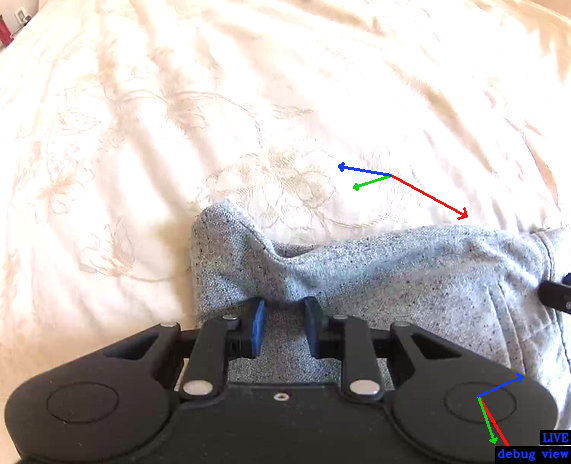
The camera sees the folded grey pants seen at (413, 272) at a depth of 15.3cm.
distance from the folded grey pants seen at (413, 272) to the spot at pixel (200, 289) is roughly 12.1cm
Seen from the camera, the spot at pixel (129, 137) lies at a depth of 19.9cm.
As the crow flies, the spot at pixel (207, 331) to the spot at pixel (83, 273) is 14.5cm.
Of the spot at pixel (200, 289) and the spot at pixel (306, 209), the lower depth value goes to the spot at pixel (200, 289).
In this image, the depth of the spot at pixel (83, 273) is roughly 16.6cm.
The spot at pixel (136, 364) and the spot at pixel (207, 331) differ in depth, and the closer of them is the spot at pixel (136, 364).
